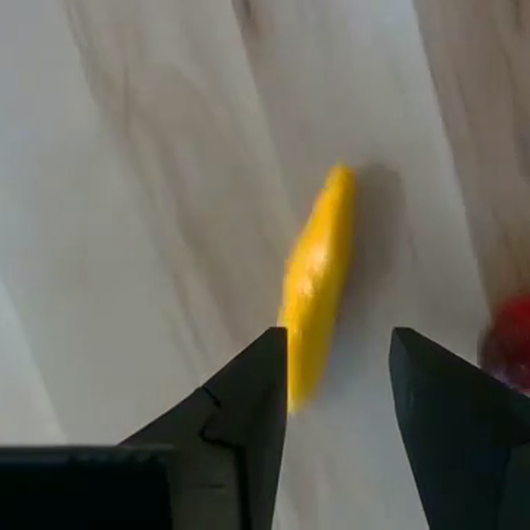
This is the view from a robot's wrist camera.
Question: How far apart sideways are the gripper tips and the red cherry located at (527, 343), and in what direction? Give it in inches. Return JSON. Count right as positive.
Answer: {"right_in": 1.9}

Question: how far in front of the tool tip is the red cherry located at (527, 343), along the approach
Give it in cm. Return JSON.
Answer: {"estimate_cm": 1.1}

